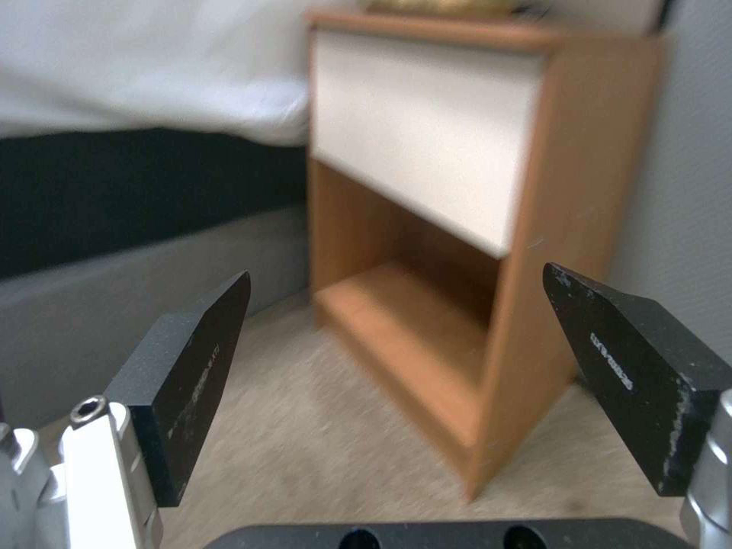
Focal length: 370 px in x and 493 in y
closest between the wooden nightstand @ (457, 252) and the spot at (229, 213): the spot at (229, 213)
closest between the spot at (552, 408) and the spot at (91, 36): the spot at (91, 36)
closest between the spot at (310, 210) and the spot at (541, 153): the spot at (541, 153)
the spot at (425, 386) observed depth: 56.7 cm
